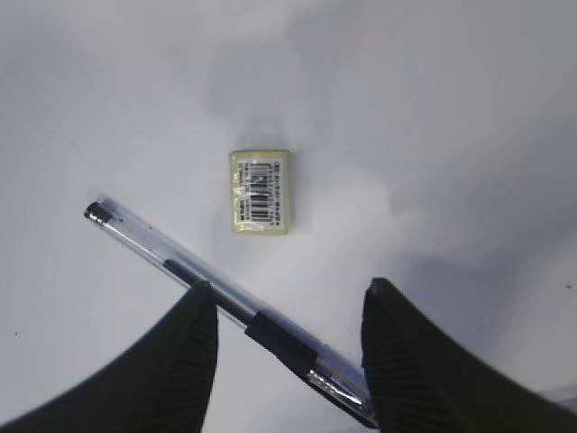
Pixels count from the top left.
Of the pair the spot at pixel (204, 368) and the spot at pixel (50, 198), the one farther out is the spot at pixel (50, 198).
The range from the camera to the spot at pixel (460, 179) is 160 mm.
The camera sees the spot at pixel (219, 226) at a depth of 181 mm.
Checking the spot at pixel (196, 398) against the spot at pixel (172, 253), the one with less depth is the spot at pixel (196, 398).
The depth of the spot at pixel (448, 112) is 158 mm.
The straight-line distance between the spot at pixel (50, 198) and the spot at pixel (448, 112) is 169 mm.
